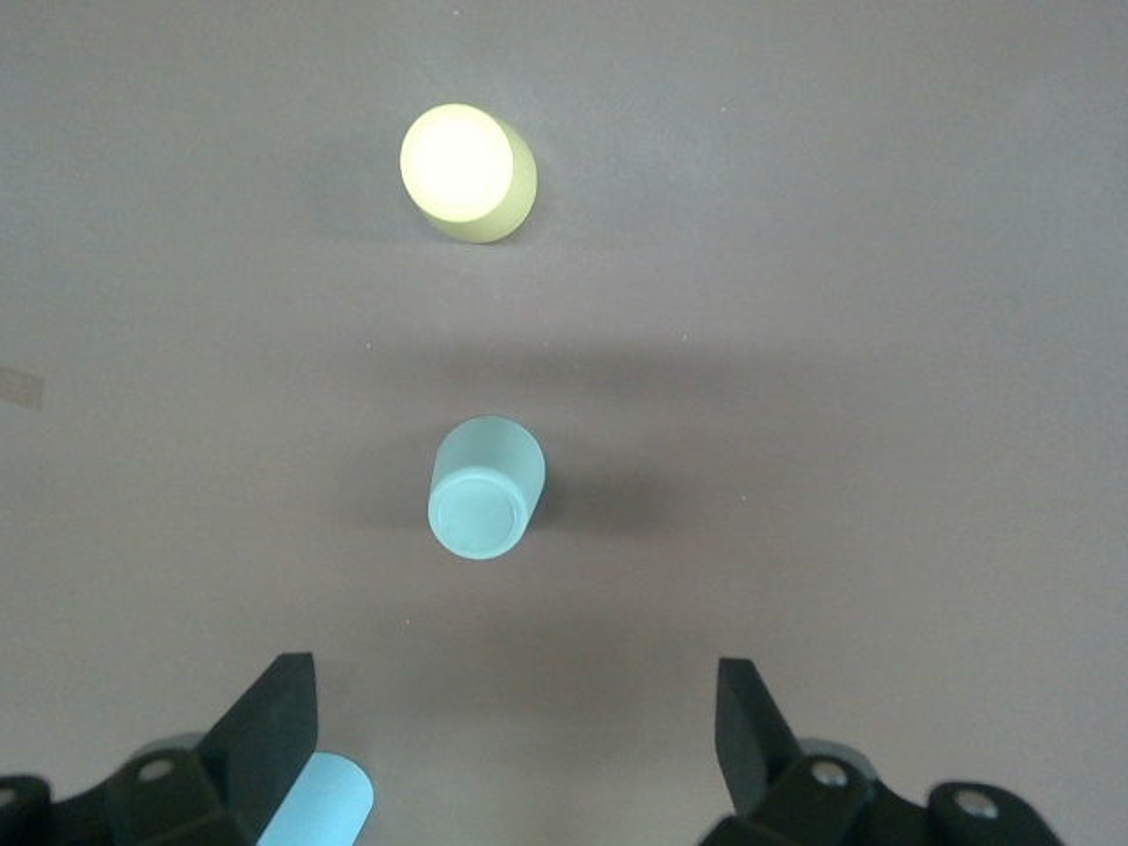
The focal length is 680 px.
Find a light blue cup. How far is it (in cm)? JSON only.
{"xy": [487, 483], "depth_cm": 37.8}
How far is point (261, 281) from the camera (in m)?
0.43
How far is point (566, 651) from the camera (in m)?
0.50
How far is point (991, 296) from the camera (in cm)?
43.5
